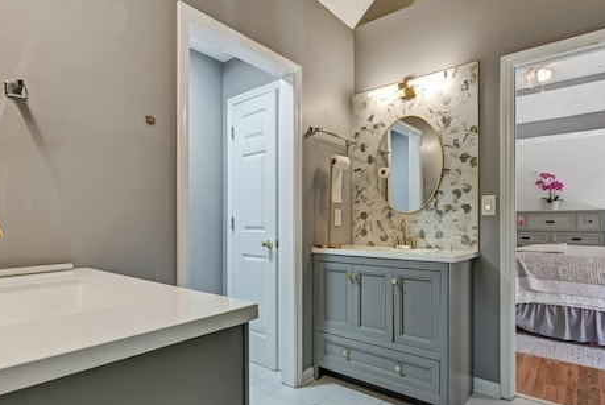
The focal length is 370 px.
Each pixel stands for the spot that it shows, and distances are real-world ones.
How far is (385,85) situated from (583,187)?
17.0 ft

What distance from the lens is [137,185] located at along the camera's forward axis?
1.60 m

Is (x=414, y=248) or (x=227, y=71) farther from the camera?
(x=227, y=71)

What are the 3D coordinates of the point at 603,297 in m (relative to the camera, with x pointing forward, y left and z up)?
(3.01, -2.50, -0.80)

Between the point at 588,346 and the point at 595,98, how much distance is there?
354 cm

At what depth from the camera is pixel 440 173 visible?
2475mm

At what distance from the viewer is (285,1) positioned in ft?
7.97

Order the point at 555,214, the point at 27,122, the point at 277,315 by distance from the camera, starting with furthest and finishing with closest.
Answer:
the point at 555,214, the point at 277,315, the point at 27,122

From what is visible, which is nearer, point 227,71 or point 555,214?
point 227,71

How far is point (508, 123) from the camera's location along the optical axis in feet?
7.32

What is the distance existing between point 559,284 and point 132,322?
370 cm

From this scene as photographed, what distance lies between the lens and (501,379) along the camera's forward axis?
2149 millimetres

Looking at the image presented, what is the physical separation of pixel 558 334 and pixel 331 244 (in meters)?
2.27

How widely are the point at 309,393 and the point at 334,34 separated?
251 centimetres

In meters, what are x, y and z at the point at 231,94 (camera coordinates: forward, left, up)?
(3.00, 0.57, 0.85)

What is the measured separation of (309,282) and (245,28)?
5.26 feet

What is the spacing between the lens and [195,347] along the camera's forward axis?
2.32 feet

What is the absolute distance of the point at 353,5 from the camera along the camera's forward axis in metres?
2.92

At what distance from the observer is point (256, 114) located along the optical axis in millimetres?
2746

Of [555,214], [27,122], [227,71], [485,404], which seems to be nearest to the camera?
[27,122]

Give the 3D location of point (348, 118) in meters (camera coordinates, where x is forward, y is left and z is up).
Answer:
(2.94, -0.36, 0.65)

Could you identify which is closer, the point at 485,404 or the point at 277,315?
the point at 485,404

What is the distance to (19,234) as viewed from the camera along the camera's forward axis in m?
1.26
